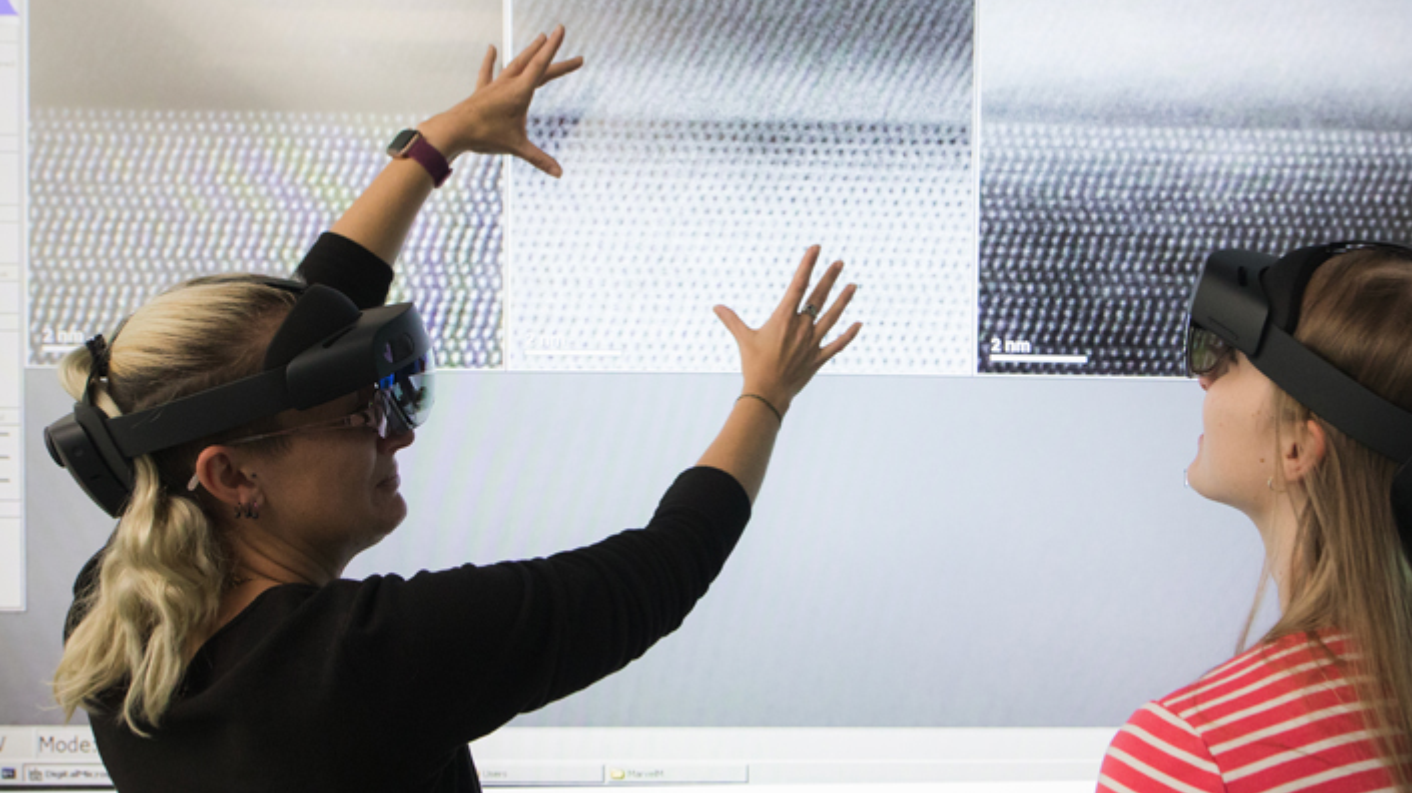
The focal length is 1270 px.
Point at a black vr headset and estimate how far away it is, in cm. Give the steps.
Pixel: (283, 383)
Opposite edges: (55, 457), (421, 331)
Size in pixels = √((421 - 55)² + (457 - 331)²) = 387 px
Actual size ≈ 28.0 cm
Depth = focal length · actual size / size in pixels = 1270 · 28.0 / 387 = 91.9 cm
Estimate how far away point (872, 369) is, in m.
1.304
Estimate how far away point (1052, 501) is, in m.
1.311
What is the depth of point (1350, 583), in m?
0.843
